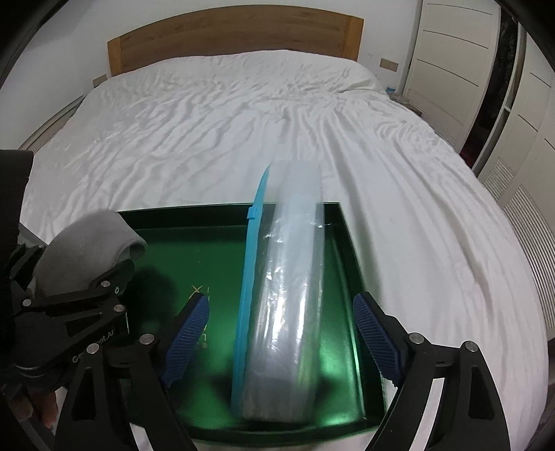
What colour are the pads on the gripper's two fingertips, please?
Dark blue-grey
Which of the green tray near x=340, y=222 and the white wrinkled bed sheet near x=243, y=120 is at the front, depth-wise?
The green tray.
how far apart the white wrinkled bed sheet near x=243, y=120 and the blue seal strip near x=248, y=277
38.6 cm.
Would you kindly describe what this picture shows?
A black gripper reaches over a tray holding a clear plastic item with a blue strip, on a bed with a wooden headboard.
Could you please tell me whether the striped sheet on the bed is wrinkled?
The sheet is wrinkled, but it is plain white rather than striped.
